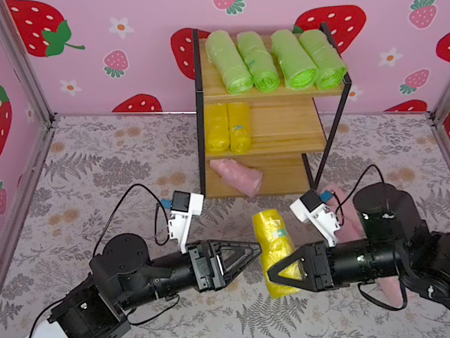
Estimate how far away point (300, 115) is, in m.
0.995
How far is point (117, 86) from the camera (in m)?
1.174
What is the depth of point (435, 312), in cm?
87.0
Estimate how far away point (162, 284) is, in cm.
57.2
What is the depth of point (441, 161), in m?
1.134
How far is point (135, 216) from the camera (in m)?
1.013
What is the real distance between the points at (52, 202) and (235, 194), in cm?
46.7
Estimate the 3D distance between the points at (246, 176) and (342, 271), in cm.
47.1
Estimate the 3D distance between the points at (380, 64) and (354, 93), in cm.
11.8
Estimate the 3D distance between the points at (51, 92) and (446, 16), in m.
1.085
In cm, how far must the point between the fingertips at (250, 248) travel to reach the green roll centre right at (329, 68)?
37.3
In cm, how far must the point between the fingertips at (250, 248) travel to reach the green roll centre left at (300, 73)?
35.1
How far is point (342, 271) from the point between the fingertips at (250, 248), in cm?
13.8
